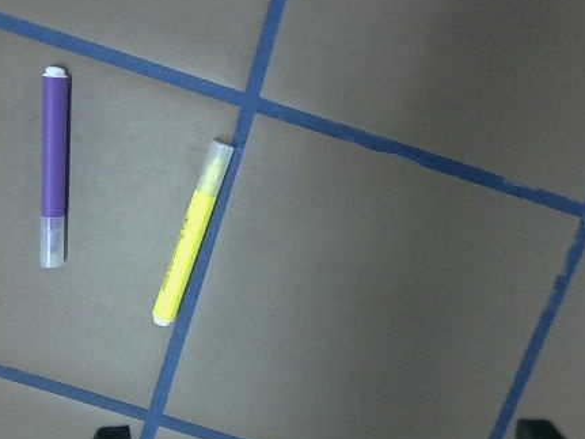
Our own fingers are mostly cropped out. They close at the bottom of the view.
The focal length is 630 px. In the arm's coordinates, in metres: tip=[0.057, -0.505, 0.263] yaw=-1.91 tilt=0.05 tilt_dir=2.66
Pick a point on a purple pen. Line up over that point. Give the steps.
Purple pen: pixel (54, 82)
Where the gripper would land: (294, 228)
Error right in the picture: about -0.151 m
Error up in the picture: about 0.101 m
Picture right, in the arm's axes = (cos(yaw), sin(yaw)) = (cos(-1.91), sin(-1.91)) = (-0.333, -0.943)
Picture up, in the arm's axes = (-sin(yaw), cos(yaw)) = (0.943, -0.333)
Move = error right * picture right + error up * picture up = -0.151 * (-0.333, -0.943) + 0.101 * (0.943, -0.333) = (0.146, 0.109) m
Goal = tip + move = (0.057, -0.505) + (0.146, 0.109) = (0.203, -0.396) m
Distance to move = sqrt(0.146^2 + 0.109^2) = 0.182 m
Lined up before the move (within 0.02 m)? 0.182 >= 0.02, so no
